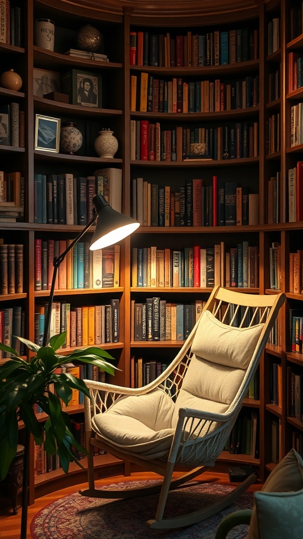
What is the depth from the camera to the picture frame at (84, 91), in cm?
332.0
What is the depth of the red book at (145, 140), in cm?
339.8
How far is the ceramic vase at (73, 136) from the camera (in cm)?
323.6
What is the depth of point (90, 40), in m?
3.270
